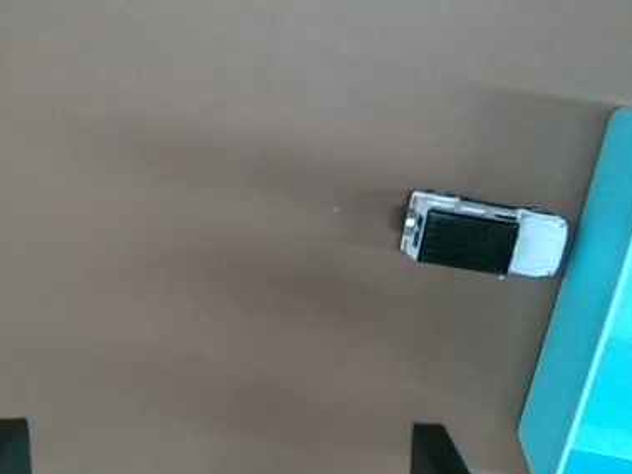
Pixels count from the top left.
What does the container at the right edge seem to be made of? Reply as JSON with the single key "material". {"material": "plastic"}
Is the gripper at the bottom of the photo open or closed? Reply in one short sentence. The gripper is open.
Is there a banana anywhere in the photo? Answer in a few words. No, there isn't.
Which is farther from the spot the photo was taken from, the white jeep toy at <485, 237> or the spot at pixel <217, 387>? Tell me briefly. That would be the spot at pixel <217, 387>.
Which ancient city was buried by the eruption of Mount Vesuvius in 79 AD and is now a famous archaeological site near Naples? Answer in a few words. Pompeii
